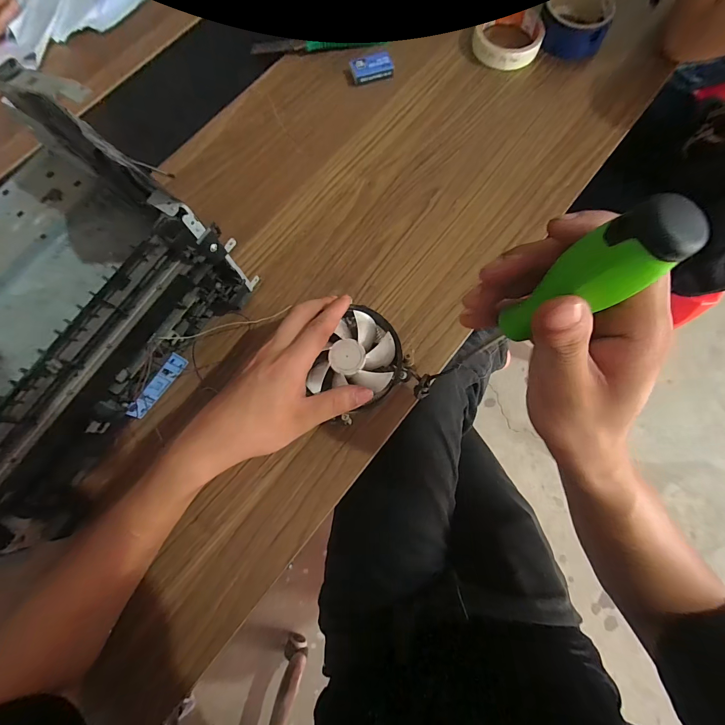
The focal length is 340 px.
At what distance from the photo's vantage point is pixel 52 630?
0.24 metres

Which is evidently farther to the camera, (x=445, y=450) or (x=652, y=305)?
(x=445, y=450)

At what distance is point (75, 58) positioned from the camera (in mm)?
480

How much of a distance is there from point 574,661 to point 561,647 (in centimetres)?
1.4

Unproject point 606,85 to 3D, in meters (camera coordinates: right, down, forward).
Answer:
(0.309, -0.351, 0.434)

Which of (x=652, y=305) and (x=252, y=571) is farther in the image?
(x=252, y=571)

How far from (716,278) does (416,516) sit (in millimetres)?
655

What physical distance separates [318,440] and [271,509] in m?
0.08

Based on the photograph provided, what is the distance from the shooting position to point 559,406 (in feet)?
0.57

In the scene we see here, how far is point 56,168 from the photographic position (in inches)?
12.77

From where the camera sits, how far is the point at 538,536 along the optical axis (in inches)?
16.91

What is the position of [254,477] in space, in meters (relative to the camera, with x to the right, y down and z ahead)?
(-0.105, 0.111, 0.331)

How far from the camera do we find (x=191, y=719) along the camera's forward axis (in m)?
0.83

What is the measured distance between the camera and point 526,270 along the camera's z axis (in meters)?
0.17

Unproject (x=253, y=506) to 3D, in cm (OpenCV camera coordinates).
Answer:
(-10.4, 13.6, 32.5)

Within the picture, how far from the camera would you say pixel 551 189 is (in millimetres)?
410

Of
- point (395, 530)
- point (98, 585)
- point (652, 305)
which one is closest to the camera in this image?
point (652, 305)

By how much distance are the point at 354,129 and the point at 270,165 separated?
0.11 metres

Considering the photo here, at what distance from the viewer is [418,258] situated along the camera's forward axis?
390 mm

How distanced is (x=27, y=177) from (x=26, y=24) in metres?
0.36

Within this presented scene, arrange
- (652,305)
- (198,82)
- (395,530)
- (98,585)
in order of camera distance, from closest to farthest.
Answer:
(652,305), (98,585), (395,530), (198,82)

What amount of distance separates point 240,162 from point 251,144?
0.094 ft

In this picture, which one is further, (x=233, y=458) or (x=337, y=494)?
(x=337, y=494)
